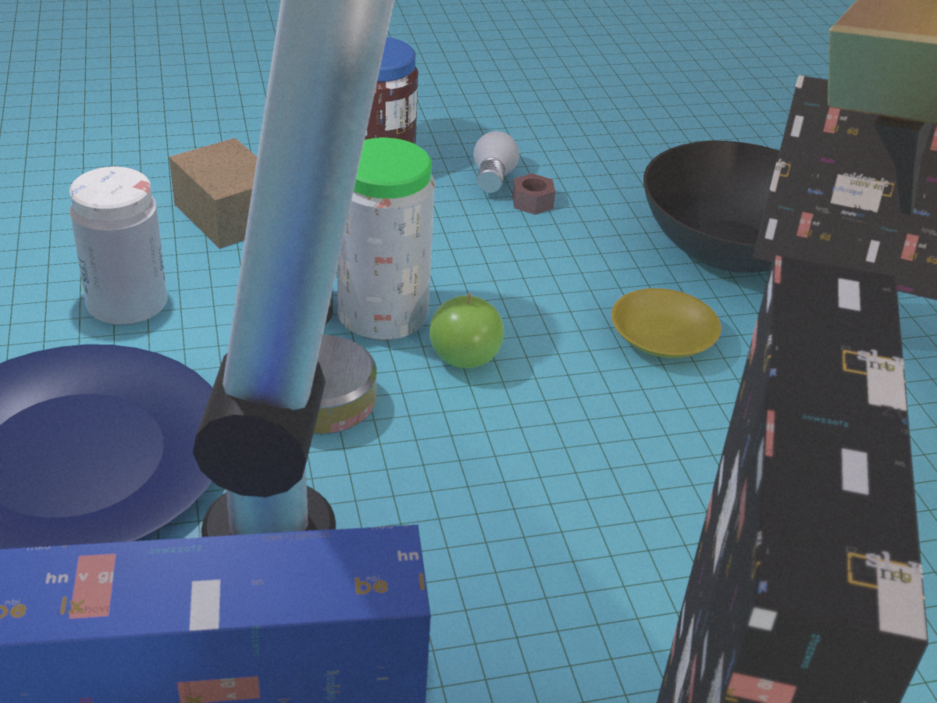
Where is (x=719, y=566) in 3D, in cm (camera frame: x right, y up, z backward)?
(10.4, -8.9, -49.7)

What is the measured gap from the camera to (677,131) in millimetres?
1311

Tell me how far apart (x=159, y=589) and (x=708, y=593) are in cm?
25.9

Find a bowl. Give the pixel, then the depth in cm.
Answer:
(713,200), 117.6 cm

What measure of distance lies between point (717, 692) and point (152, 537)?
0.495 m

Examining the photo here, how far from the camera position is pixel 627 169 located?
1241mm

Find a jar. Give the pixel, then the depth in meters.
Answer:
(387, 242), 0.928 meters

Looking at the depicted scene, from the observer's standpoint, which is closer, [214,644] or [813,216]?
[214,644]

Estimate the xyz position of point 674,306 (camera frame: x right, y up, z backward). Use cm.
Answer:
(17.8, 3.9, -104.2)

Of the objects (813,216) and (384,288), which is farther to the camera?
(384,288)

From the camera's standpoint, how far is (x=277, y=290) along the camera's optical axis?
63.5 cm

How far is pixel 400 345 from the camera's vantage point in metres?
0.992

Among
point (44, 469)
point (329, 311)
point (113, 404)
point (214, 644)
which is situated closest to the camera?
point (214, 644)

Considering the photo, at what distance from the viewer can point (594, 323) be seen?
40.59 inches

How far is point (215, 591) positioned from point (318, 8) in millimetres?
277

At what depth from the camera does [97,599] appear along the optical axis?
0.570m

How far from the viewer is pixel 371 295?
3.153 ft

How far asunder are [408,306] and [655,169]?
30.9 centimetres

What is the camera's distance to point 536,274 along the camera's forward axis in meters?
1.083
